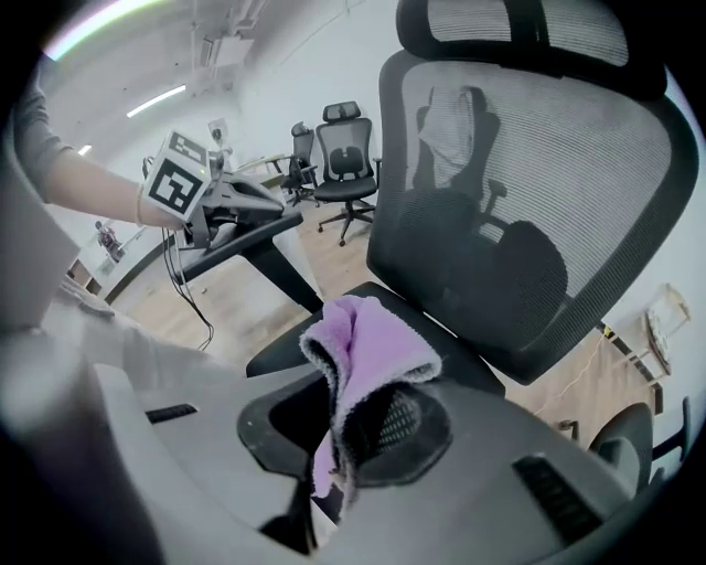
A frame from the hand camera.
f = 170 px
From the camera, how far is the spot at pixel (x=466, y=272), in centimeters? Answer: 25.7 cm.
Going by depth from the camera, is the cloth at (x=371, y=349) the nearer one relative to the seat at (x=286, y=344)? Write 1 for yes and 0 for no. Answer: 1
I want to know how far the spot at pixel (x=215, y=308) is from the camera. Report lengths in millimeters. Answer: 1139 mm.
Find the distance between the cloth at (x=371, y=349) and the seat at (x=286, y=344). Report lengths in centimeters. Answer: 36.0 cm.
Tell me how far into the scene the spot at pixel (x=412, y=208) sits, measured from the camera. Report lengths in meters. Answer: 0.296 m.
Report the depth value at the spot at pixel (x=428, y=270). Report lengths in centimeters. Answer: 31.9 cm.
